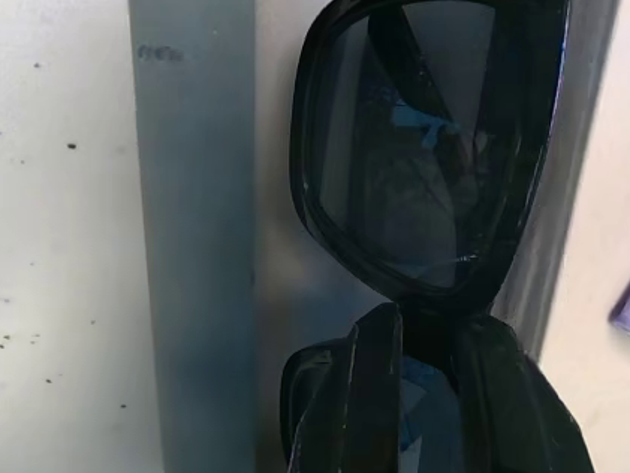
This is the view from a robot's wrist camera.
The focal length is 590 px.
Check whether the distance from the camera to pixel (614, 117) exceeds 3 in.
Yes.
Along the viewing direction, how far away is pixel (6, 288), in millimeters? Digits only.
138
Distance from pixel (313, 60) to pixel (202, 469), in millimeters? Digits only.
98
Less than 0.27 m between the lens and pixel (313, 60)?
Yes.
